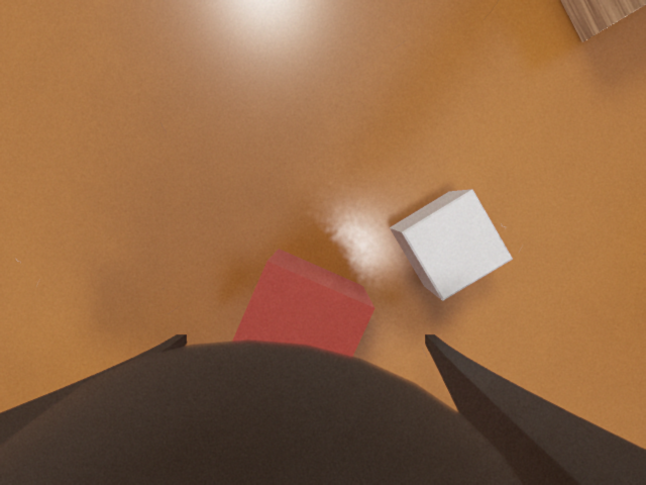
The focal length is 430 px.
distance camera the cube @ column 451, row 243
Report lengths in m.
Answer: Measured from the camera, the cube @ column 451, row 243 is 0.161 m away.
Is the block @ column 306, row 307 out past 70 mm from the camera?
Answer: Yes
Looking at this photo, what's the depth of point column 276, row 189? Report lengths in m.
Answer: The camera is separated from point column 276, row 189 by 0.189 m.
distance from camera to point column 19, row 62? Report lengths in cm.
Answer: Along the camera's viewing axis, point column 19, row 62 is 18.4 cm out.
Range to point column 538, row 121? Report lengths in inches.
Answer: The distance between the lens and point column 538, row 121 is 7.4 in.
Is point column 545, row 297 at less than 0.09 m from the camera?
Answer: No
